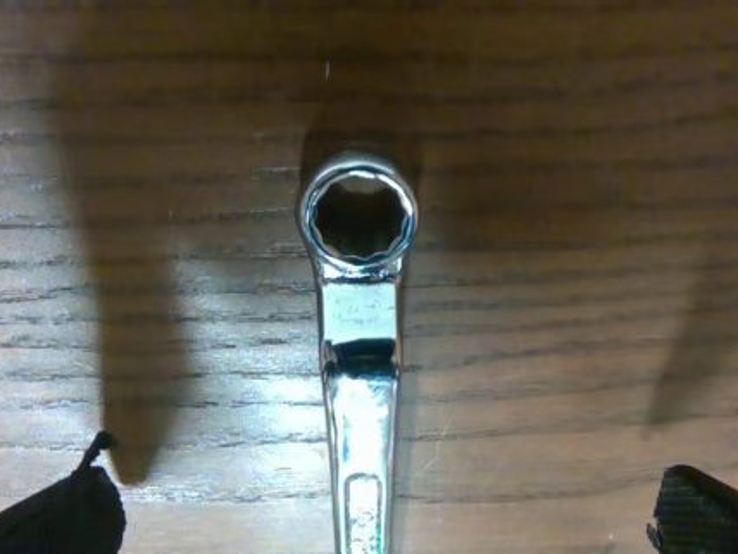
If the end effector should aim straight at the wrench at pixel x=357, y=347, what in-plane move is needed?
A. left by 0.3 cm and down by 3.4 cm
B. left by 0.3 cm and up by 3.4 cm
B
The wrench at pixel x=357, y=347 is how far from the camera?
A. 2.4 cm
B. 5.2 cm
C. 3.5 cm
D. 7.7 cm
D
